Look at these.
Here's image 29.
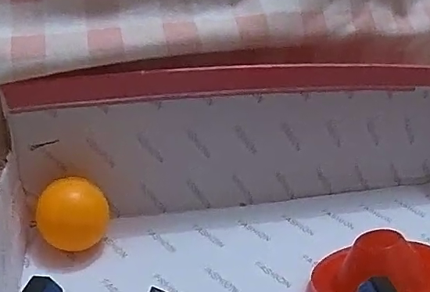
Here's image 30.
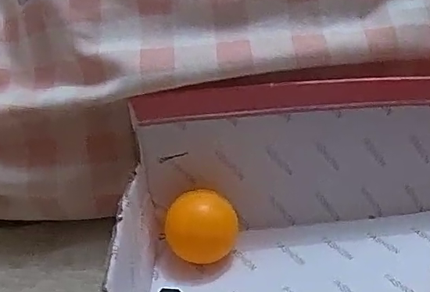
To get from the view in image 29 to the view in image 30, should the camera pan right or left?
Left.

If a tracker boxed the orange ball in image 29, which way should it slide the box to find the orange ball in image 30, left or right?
Right.

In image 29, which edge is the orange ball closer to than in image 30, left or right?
Left.

